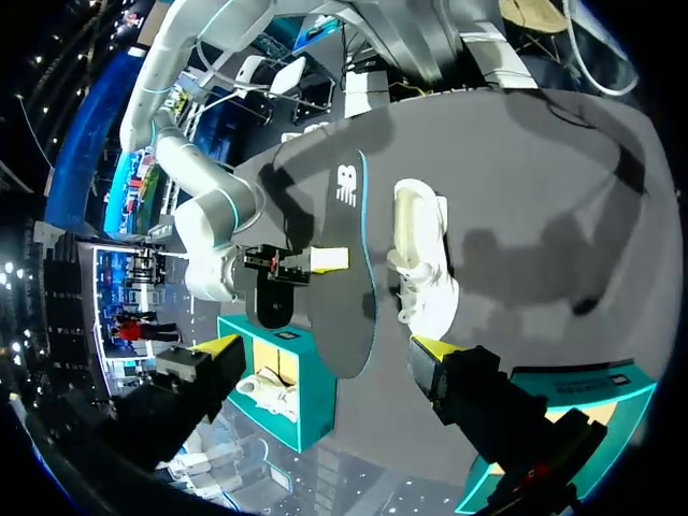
[request] Say the depth of the point at (238, 155). Answer in mm. No need to be exact.
[reply] 2387 millimeters
[request] Say the depth of the point at (388, 334). Answer in mm. No need to be exact.
[reply] 458 millimeters
[request] Say the depth of the point at (224, 347). Answer in mm. No need to be exact.
[reply] 83 millimeters
[request] Say the depth of the point at (447, 196). Answer in mm. No need to be exact.
[reply] 405 millimeters
[request] Say the depth of the point at (375, 372). Answer in mm. No need to be exact.
[reply] 466 millimeters
[request] Say the depth of the point at (403, 75). Answer in mm. No need to be exact.
[reply] 677 millimeters
